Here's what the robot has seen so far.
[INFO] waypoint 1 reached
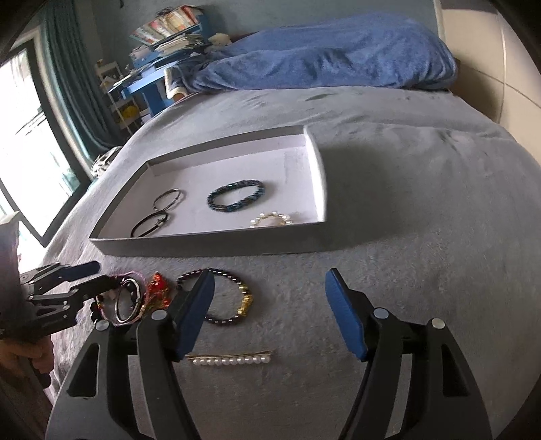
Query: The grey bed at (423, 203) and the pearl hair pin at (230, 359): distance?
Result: 0.232 m
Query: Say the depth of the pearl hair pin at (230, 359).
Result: 0.119 m
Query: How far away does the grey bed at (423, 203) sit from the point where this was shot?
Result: 0.178 m
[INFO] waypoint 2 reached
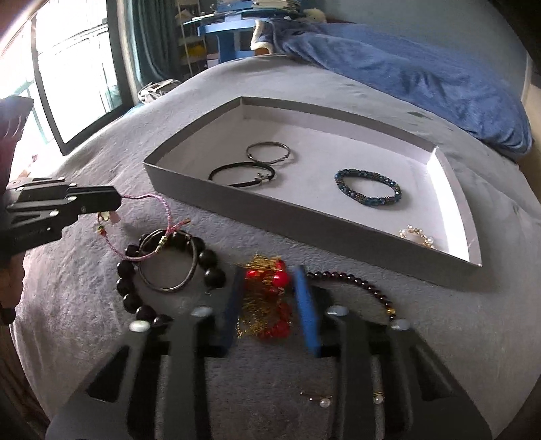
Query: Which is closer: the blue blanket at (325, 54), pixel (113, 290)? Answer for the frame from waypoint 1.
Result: pixel (113, 290)
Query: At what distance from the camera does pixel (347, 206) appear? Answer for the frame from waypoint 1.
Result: 0.200 m
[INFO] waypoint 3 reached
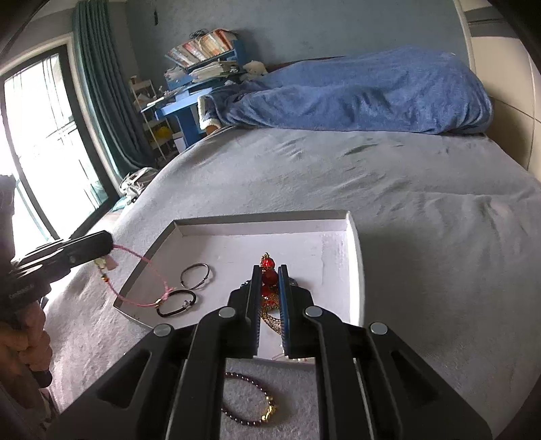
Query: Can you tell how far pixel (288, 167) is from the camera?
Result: 0.485 m
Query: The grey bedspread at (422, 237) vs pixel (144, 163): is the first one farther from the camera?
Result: nope
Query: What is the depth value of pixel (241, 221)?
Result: 0.305 m
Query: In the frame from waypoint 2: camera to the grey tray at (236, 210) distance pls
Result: 0.146 m
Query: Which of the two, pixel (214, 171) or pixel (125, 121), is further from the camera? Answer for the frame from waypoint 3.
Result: pixel (125, 121)
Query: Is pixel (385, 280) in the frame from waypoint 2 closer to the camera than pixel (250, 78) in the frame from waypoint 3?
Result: yep
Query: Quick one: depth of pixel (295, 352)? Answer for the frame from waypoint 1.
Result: 0.119 m
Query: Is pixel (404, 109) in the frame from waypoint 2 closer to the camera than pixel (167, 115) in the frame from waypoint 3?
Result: yep
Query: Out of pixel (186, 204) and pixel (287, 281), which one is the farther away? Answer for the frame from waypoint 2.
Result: pixel (186, 204)
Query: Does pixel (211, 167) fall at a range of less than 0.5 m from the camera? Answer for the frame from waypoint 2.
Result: yep
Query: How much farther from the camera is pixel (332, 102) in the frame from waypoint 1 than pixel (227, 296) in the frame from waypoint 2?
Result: 0.370 m
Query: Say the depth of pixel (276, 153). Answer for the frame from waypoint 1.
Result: 0.292 m
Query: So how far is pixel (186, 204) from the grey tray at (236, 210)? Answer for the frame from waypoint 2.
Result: 0.056 m
